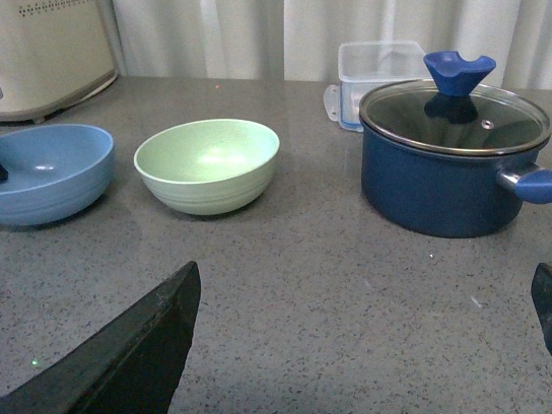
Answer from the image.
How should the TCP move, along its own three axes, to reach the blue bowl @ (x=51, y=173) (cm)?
In the end effector's own frame, reaching the blue bowl @ (x=51, y=173) takes a move of 29.8 centimetres to the left, 13.3 centimetres down and 29.4 centimetres forward.
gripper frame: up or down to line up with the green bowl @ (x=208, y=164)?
To aim directly at the green bowl @ (x=208, y=164), the end effector must shift, in its own frame, down.
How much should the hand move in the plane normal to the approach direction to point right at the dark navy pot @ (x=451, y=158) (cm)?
Move 8.4 centimetres to the right and 6.5 centimetres down.
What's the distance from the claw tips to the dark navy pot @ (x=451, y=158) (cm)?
Approximately 22.0 centimetres.
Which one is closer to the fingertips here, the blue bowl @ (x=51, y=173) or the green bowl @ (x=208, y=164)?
The green bowl is closer.
